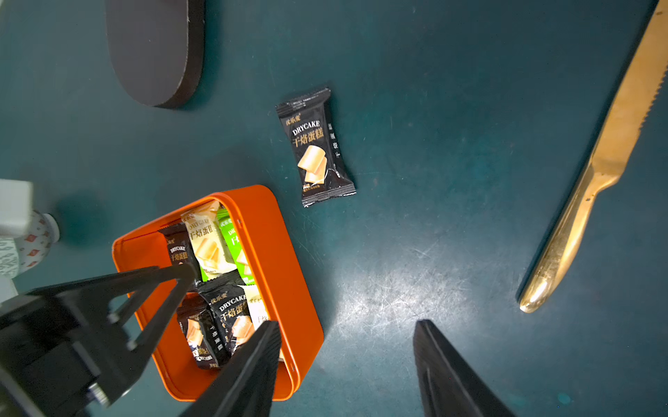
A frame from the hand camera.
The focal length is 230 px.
How far is it, along the gripper's heading, from the fingertips to the gold knife located at (593, 170)? Tell me briefly.
About 88 millimetres.
For alignment with the gold knife located at (593, 170), what lateral step should the arm take? Tell me briefly.
I'd say 164 millimetres to the right.
